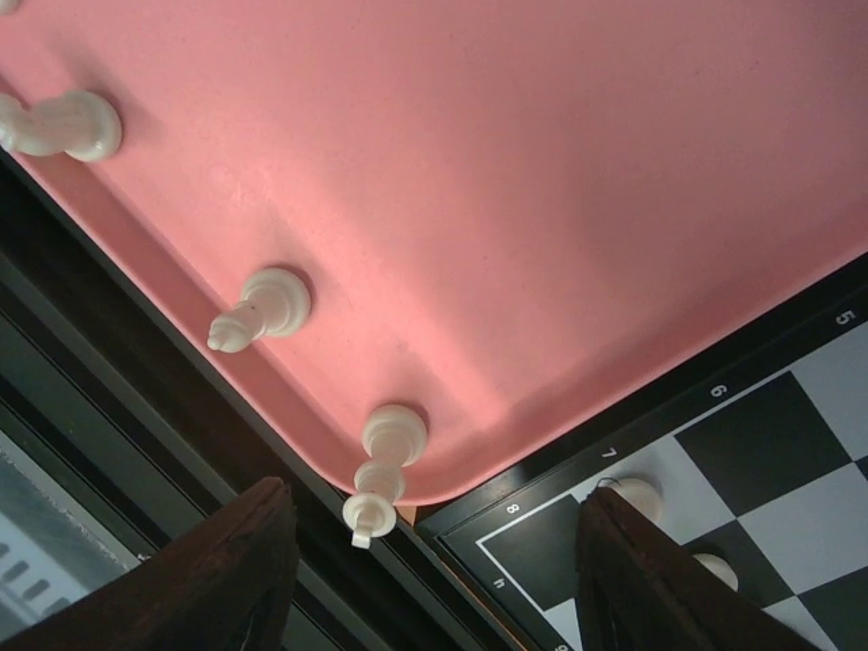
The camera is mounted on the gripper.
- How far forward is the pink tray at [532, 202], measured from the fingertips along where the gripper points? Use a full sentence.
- Projected onto the approach axis, the distance from the fingertips to the pink tray at [532, 202] comes to 6.4 cm.
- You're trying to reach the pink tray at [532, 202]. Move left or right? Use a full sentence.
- To center on the pink tray at [532, 202], the arm must translate right.
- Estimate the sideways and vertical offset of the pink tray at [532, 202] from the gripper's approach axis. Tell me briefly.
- The gripper should go 2.2 cm right and 4.1 cm up.
